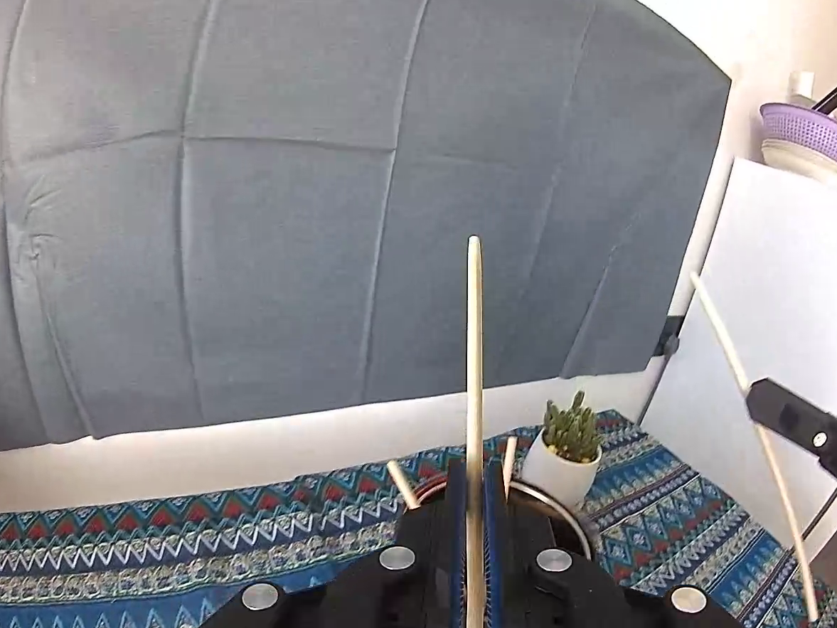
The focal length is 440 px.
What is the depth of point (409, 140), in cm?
39.2
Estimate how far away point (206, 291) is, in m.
0.361
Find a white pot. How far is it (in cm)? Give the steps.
Location: (564, 481)
Opposite edges: (528, 450), (592, 482)
Apparent span = √((592 - 528)² + (482 - 450)²) = 72 px
True span ≈ 7.6 cm
Depth = focal length · true span / apparent span = 440 · 7.6 / 72 = 46.4 cm
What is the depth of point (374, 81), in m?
0.343
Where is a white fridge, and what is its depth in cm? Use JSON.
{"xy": [821, 288], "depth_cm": 57.9}
